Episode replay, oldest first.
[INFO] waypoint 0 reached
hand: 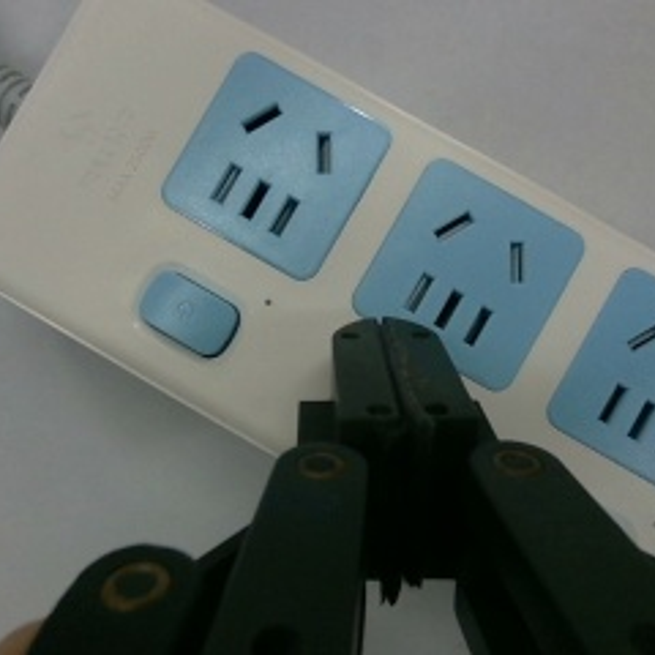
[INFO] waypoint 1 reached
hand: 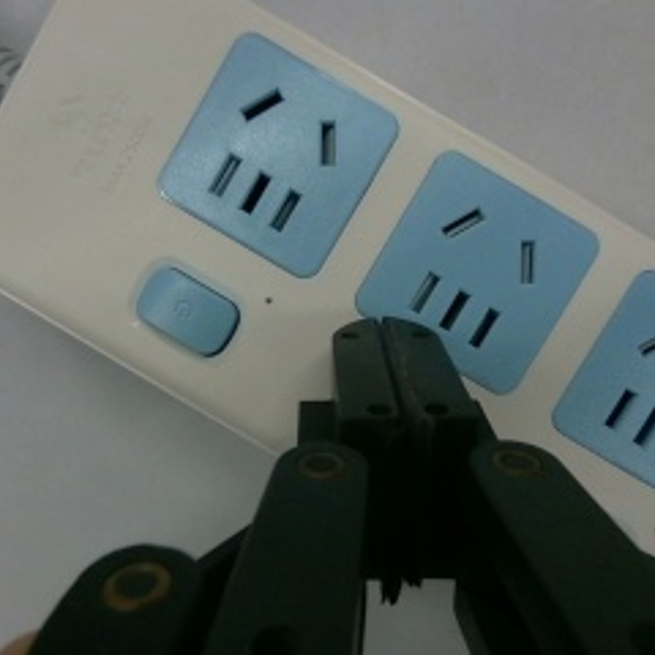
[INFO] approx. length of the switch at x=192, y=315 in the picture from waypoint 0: 19 millimeters.
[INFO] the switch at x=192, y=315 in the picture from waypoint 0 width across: 12 millimeters.
